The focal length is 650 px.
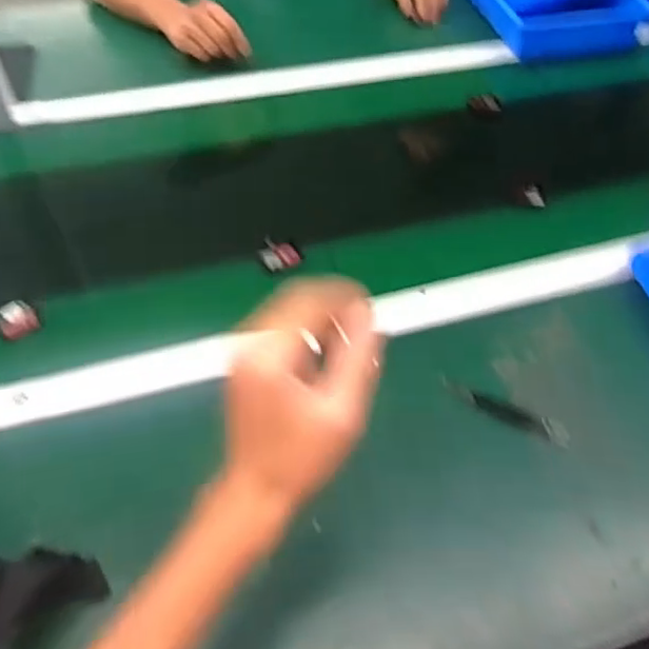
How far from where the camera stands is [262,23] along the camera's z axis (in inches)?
51.70

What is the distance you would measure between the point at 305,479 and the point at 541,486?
11.06 inches

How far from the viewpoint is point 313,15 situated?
4.208ft

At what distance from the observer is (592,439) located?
1.855 feet

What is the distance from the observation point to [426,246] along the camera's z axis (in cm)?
84.2

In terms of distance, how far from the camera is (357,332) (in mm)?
372

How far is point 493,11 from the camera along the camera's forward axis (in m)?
0.945

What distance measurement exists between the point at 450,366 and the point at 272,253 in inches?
8.84

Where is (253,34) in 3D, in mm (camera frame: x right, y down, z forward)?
(-145, -630, 1327)

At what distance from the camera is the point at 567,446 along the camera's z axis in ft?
1.847

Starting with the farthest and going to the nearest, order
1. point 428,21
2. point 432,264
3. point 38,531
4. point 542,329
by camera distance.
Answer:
point 428,21 → point 432,264 → point 542,329 → point 38,531

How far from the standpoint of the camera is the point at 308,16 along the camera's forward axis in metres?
1.288

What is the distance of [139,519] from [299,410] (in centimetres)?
25.7

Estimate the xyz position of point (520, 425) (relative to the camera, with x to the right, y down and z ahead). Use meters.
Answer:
(0.179, 0.084, 0.583)

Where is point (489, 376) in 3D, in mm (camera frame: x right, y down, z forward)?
(158, 43, 605)

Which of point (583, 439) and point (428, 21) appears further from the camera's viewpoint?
point (428, 21)

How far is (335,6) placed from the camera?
125.9 cm

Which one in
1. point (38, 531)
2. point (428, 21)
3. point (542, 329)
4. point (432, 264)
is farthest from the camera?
point (428, 21)

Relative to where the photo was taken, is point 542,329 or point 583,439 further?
point 542,329

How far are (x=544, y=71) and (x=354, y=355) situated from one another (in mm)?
955

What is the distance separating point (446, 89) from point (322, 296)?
905 millimetres

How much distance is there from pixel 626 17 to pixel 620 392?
694 millimetres
